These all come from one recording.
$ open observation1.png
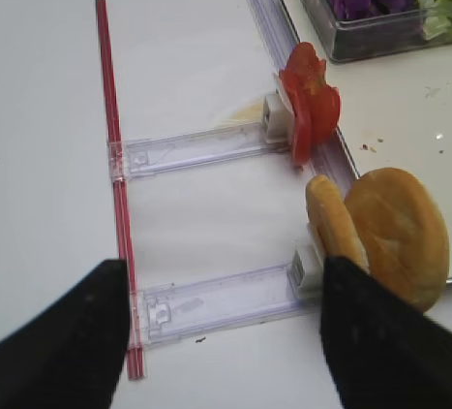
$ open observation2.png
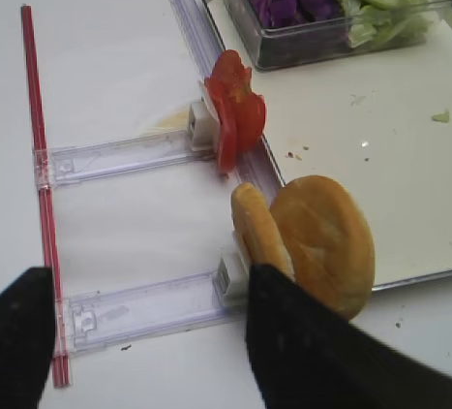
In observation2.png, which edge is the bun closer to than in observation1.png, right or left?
left

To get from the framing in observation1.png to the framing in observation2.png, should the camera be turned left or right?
right

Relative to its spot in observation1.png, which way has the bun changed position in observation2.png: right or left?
left

